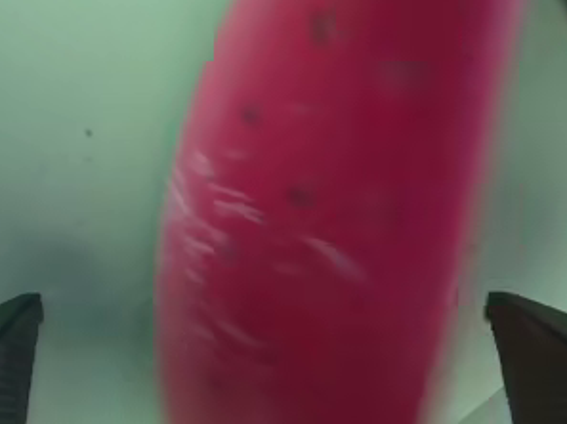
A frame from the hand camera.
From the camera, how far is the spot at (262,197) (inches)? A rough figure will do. 5 in
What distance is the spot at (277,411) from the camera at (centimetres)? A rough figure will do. 11 cm
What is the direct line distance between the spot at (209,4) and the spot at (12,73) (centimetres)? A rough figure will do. 3 cm
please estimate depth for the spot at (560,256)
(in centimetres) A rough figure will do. 17 cm
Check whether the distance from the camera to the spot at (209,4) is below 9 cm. No
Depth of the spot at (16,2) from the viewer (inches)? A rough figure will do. 5 in
